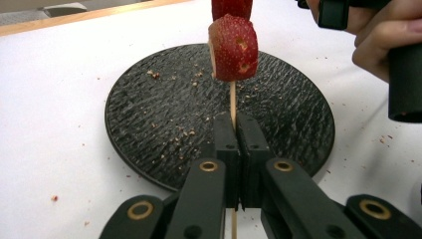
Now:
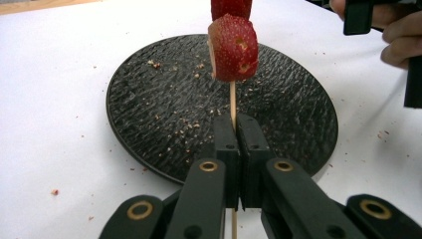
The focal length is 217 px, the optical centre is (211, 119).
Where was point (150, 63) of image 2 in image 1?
[150, 73]
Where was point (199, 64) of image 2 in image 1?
[197, 72]
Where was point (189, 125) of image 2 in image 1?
[184, 133]
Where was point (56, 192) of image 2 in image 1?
[55, 198]
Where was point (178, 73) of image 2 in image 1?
[177, 82]
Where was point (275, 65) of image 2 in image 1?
[273, 71]
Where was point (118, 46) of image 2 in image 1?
[122, 57]
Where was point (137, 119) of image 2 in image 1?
[134, 127]
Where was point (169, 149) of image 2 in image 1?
[163, 157]
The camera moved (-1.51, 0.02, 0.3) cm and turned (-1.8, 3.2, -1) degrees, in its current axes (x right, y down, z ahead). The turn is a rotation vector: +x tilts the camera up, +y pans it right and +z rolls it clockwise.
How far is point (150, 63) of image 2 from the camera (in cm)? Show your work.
Match in image 1: (150, 73)
Lens distortion: small
With the camera's turn undone = (150, 73) rotated by (1.8, -3.2, 1) degrees = (137, 64)
Parallax in x = 137 - 150 = -13 px
Pixels from centre = 137 - 211 = -74 px
Depth = (focal length · move right - pixels from centre · move ahead) / parallax = (217 · (-1.51) - (-74) · 0.3) / (-13) = (-327.67 - (-22.2)) / (-13) = -305.47 / (-13) = 23.5 cm
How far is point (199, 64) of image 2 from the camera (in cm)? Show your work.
Match in image 1: (197, 72)
Lens distortion: small
With the camera's turn undone = (197, 72) rotated by (1.8, -3.2, 1) degrees = (186, 64)
Parallax in x = 186 - 199 = -13 px
Pixels from centre = 186 - 211 = -25 px
Depth = (focal length · move right - pixels from centre · move ahead) / parallax = (217 · (-1.51) - (-25) · 0.3) / (-13) = (-327.67 - (-7.5)) / (-13) = -320.17 / (-13) = 24.6 cm
